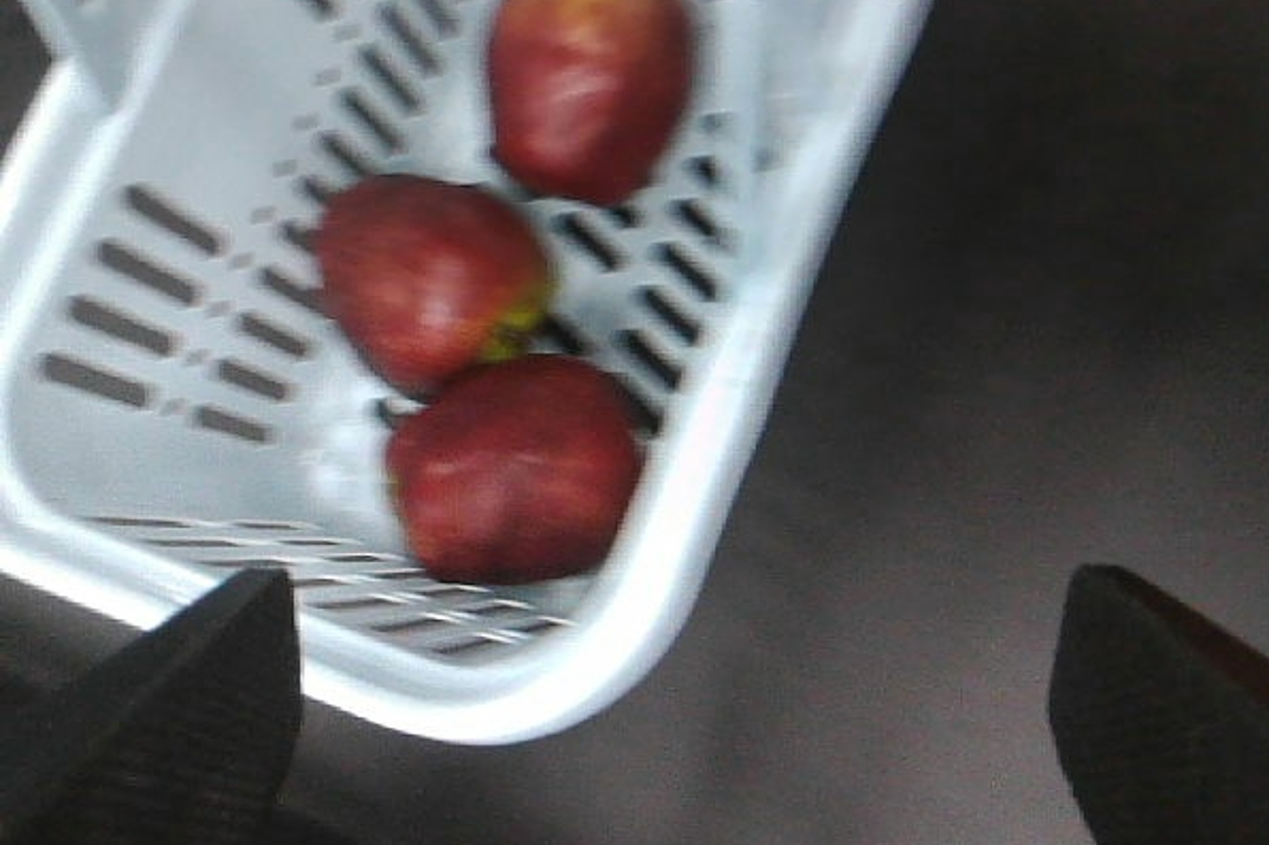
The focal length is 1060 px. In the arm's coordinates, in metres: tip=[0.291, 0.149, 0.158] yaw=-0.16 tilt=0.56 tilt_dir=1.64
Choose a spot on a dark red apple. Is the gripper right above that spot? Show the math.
Dark red apple: at (514, 473)
Where the gripper would land: (765, 595)
Gap right in the image ≈ -0.070 m
Gap up in the image ≈ 0.034 m
Image right, in the arm's axes = (cos(yaw), sin(yaw)) = (cos(-0.16), sin(-0.16)) = (0.987, -0.159)
Image up, in the arm's axes = (-sin(yaw), cos(yaw)) = (0.159, 0.987)
Move = gap right × image right + gap up × image up = -0.070 × (0.987, -0.159) + 0.034 × (0.159, 0.987) = (-0.064, 0.045) m
New position = tip + move = (0.291, 0.149) + (-0.064, 0.045) = (0.227, 0.194) m
Length of the move = √((-0.064)² + 0.045²) = 0.078 m
Lined up (within 0.02 m)? 0.078 ≥ 0.02, so no
